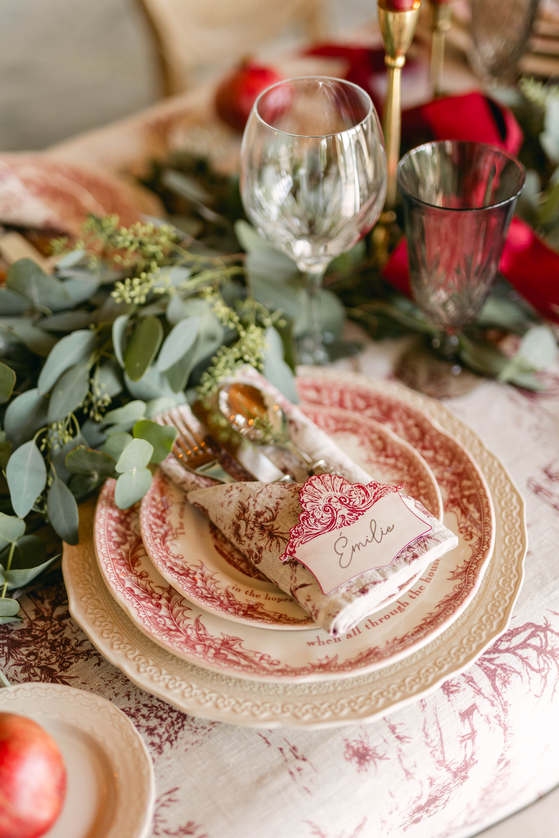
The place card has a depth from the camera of 558 millimetres.
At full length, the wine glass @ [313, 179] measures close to 228 millimetres.
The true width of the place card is 83 millimetres.
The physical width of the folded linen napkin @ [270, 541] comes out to 89 millimetres.
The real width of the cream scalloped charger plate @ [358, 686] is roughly 261 millimetres.
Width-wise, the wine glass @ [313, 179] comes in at 114 millimetres.
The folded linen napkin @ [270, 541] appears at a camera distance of 579 millimetres.
